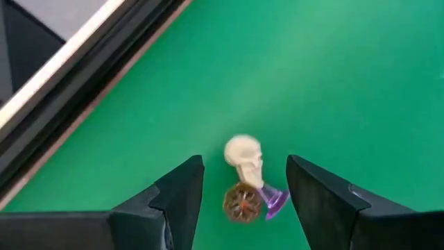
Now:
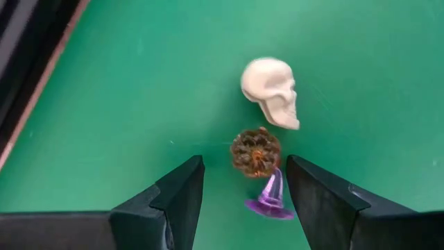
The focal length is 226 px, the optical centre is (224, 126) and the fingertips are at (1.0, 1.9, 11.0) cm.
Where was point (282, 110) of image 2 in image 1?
[252, 173]
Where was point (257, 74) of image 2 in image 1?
[235, 146]
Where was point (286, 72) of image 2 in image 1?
[256, 146]
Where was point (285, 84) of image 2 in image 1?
[255, 155]
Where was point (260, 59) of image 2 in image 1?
[238, 135]
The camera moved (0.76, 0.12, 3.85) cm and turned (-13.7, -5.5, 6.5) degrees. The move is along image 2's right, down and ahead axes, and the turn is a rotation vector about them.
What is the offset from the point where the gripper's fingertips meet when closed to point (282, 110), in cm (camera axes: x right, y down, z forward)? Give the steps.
Same point in image 1: (252, 173)
Lens distortion: small
With the camera's turn undone = (252, 173) rotated by (13.7, 5.5, -6.5) degrees = (276, 114)
Parallax in x = 276 − 282 = -6 px, too small to triangulate
Depth by eye ≈ 9.3 cm
Right of the camera = (x − centre x) × depth ÷ focal length = (282 − 224) × 9.3 ÷ 226 = 2.4 cm
Down from the camera = (y − centre y) × depth ÷ focal length = (110 − 126) × 9.3 ÷ 226 = -0.7 cm
Offset = (right, down, depth) − fingertips = (2.4, -0.7, 9.3) − (1.0, 1.9, 11.0) = (1.4, -2.6, -1.7) cm
Between the fingers? no
